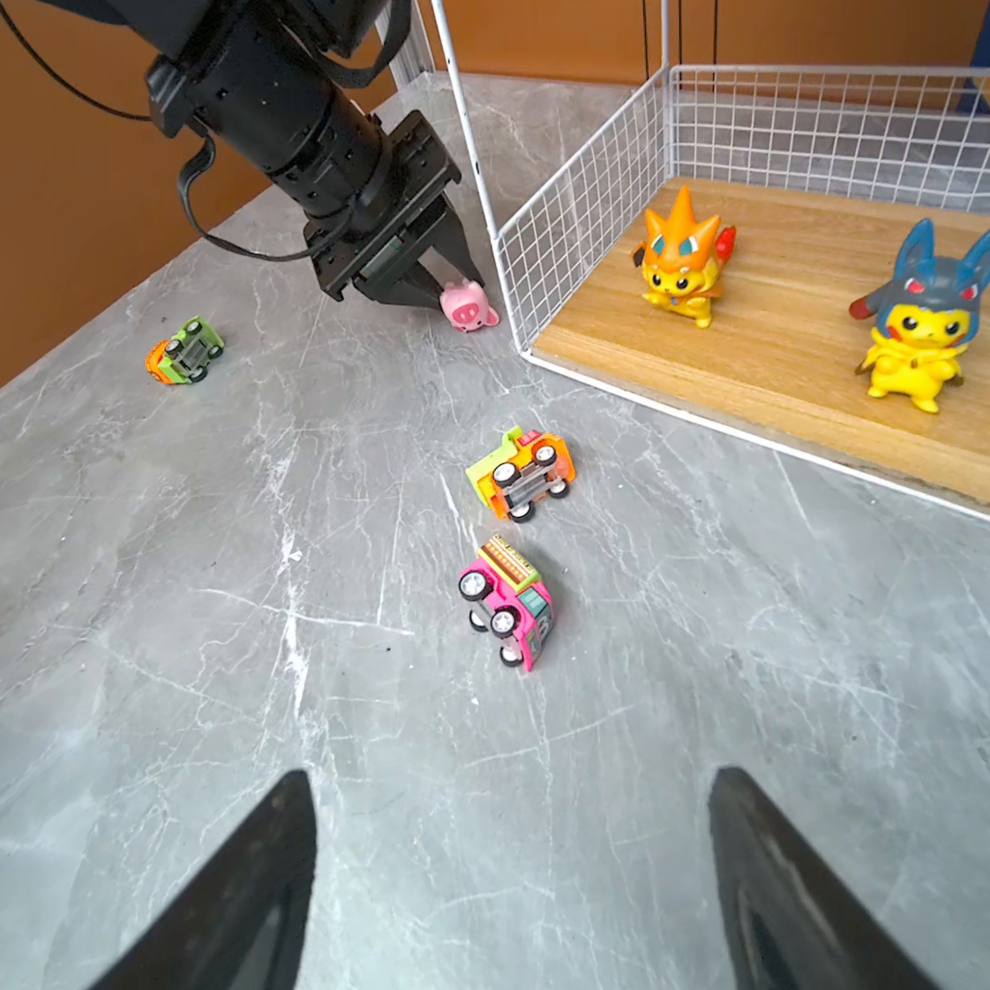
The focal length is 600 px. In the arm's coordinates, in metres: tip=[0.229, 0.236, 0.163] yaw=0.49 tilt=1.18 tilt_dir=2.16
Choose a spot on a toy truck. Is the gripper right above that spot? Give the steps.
Toy truck: at (523, 473)
Where the gripper would land: (613, 903)
Gap right in the picture ~ -0.023 m
Gap up in the picture ~ 0.164 m
Picture right, in the arm's axes = (cos(yaw), sin(yaw)) = (cos(0.49), sin(0.49)) = (0.882, 0.471)
Picture up, in the arm's axes = (-sin(yaw), cos(yaw)) = (-0.471, 0.882)
Move = gap right * picture right + gap up * picture up = -0.023 * (0.882, 0.471) + 0.164 * (-0.471, 0.882) = (-0.098, 0.134) m
New position = tip + move = (0.229, 0.236) + (-0.098, 0.134) = (0.131, 0.370) m
Length of the move = sqrt((-0.098)**2 + 0.134**2) = 0.166 m
Lined up (within 0.02 m)? 0.166 >= 0.02, so no
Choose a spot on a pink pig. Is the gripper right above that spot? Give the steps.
Pink pig: at (464, 301)
Where the gripper would land: (613, 903)
Gap right in the picture ~ -0.058 m
Gap up in the picture ~ 0.308 m
Picture right, in the arm's axes = (cos(yaw), sin(yaw)) = (cos(0.49), sin(0.49)) = (0.882, 0.471)
Picture up, in the arm's axes = (-sin(yaw), cos(yaw)) = (-0.471, 0.882)
Move = gap right * picture right + gap up * picture up = -0.058 * (0.882, 0.471) + 0.308 * (-0.471, 0.882) = (-0.196, 0.244) m
New position = tip + move = (0.229, 0.236) + (-0.196, 0.244) = (0.033, 0.480) m
Length of the move = sqrt((-0.196)**2 + 0.244**2) = 0.313 m
Lined up (within 0.02 m)? 0.313 >= 0.02, so no
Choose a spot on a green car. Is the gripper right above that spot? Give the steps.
Green car: at (182, 356)
Where the gripper would land: (613, 903)
Gap right in the picture ~ -0.280 m
Gap up in the picture ~ 0.323 m
Picture right, in the arm's axes = (cos(yaw), sin(yaw)) = (cos(0.49), sin(0.49)) = (0.882, 0.471)
Picture up, in the arm's axes = (-sin(yaw), cos(yaw)) = (-0.471, 0.882)
Move = gap right * picture right + gap up * picture up = -0.280 * (0.882, 0.471) + 0.323 * (-0.471, 0.882) = (-0.399, 0.153) m
New position = tip + move = (0.229, 0.236) + (-0.399, 0.153) = (-0.170, 0.389) m
Length of the move = sqrt((-0.399)**2 + 0.153**2) = 0.427 m
Lined up (within 0.02 m)? 0.427 >= 0.02, so no
